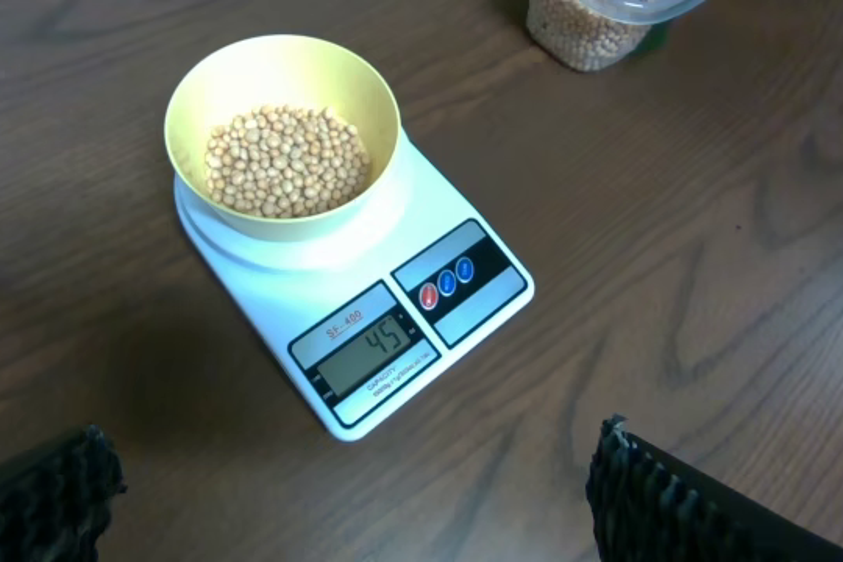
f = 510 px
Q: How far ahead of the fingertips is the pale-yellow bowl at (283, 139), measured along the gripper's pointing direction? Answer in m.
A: Roughly 0.228 m.
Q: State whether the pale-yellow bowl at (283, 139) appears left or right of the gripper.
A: Left!
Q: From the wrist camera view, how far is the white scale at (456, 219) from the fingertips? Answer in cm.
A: Approximately 23.7 cm.
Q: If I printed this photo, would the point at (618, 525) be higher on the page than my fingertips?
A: No.
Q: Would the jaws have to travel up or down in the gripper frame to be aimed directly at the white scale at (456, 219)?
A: Down.
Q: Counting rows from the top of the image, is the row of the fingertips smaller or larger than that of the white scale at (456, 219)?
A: Larger.
